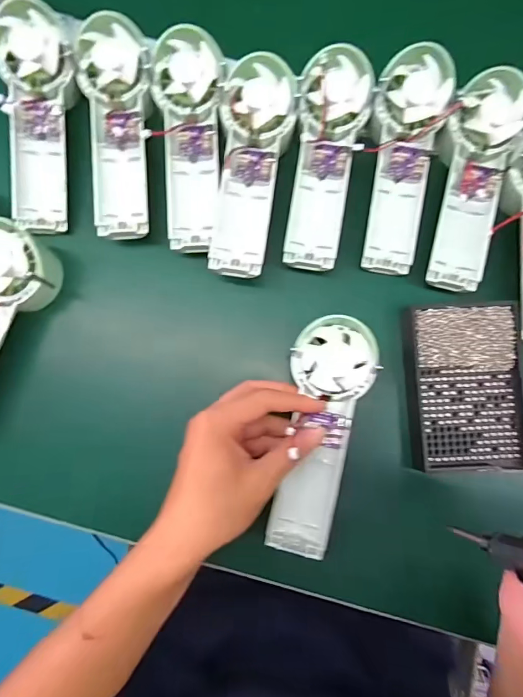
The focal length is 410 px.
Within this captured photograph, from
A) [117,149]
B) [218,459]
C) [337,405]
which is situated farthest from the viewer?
[117,149]

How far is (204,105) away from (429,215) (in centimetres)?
21.2

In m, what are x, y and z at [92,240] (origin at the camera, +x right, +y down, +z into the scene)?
(-0.152, -0.097, 0.367)

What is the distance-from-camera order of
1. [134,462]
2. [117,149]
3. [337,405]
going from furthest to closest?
[134,462] > [117,149] > [337,405]

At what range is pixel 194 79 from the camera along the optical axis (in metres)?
0.335

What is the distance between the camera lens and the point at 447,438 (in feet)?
1.099

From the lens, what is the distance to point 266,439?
1.083ft

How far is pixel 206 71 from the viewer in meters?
0.338

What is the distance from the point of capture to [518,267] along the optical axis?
342 millimetres

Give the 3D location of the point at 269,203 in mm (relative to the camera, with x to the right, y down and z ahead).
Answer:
(7, -119, 335)

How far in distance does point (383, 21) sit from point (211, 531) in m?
1.004

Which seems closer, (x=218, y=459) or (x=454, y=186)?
(x=218, y=459)

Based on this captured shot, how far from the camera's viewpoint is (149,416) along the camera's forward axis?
419 mm

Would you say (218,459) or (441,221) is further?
(441,221)

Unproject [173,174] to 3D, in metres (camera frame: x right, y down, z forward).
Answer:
(-0.075, -0.148, 0.348)

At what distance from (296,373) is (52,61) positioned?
326 millimetres

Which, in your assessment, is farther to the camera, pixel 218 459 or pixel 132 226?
pixel 132 226

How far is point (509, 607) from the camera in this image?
257 mm

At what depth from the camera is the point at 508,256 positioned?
0.345 m

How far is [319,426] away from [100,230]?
23.9 cm

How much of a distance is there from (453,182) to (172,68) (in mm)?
249

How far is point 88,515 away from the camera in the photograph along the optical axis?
399 millimetres

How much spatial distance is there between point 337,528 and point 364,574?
4.4 centimetres
